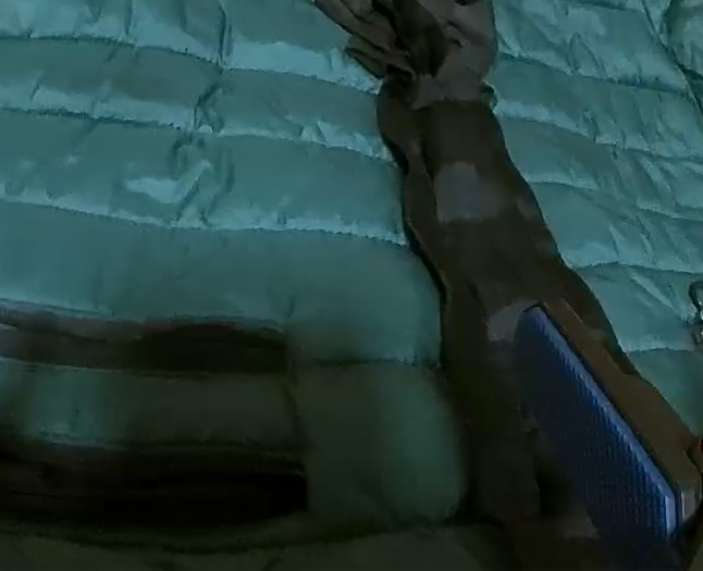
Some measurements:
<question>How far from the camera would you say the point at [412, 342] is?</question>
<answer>roughly 19 centimeters</answer>
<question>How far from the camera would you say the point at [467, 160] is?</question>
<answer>roughly 27 centimeters</answer>
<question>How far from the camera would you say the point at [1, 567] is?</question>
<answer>roughly 12 centimeters</answer>
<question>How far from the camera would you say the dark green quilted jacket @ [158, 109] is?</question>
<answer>roughly 23 centimeters</answer>
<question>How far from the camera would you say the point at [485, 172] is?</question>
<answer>roughly 26 centimeters</answer>
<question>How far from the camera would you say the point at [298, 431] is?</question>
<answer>roughly 16 centimeters</answer>
